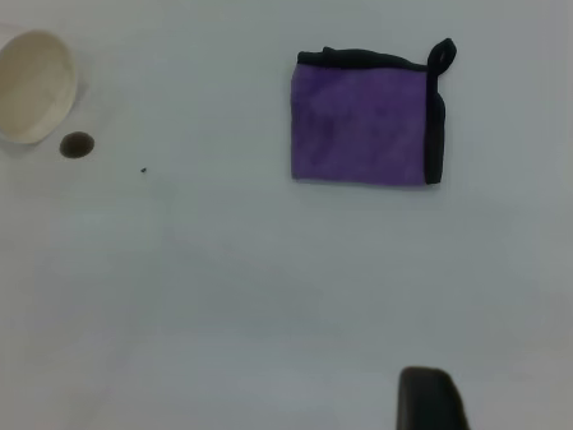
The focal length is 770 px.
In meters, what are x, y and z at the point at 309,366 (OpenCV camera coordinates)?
(0.015, 0.097, 0.496)

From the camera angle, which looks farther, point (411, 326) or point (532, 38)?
point (532, 38)

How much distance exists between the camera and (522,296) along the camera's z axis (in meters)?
0.51

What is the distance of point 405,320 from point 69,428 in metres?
0.22

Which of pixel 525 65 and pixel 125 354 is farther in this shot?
pixel 525 65

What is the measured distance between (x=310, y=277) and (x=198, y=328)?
8.3 centimetres

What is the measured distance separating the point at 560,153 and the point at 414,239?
129mm

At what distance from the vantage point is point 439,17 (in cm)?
64.8

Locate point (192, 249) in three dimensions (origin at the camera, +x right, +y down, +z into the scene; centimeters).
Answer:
(-6.7, 2.4, 54.6)

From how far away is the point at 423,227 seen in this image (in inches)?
21.43

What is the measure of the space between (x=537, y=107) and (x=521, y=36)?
0.07m

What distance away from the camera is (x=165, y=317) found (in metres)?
0.52

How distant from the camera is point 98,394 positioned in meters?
0.49

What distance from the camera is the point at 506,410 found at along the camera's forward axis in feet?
1.56

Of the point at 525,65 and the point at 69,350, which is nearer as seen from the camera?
the point at 69,350

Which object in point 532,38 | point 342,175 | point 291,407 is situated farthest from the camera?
point 532,38

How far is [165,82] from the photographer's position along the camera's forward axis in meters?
0.63

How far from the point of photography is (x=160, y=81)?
631mm

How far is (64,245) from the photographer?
0.56 m

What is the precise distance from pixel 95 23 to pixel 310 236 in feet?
0.94

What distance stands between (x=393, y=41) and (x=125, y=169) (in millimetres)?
241

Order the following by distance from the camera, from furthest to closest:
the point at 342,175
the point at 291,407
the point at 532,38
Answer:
the point at 532,38
the point at 342,175
the point at 291,407

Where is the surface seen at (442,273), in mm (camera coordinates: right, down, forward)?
(105, 40, 525)
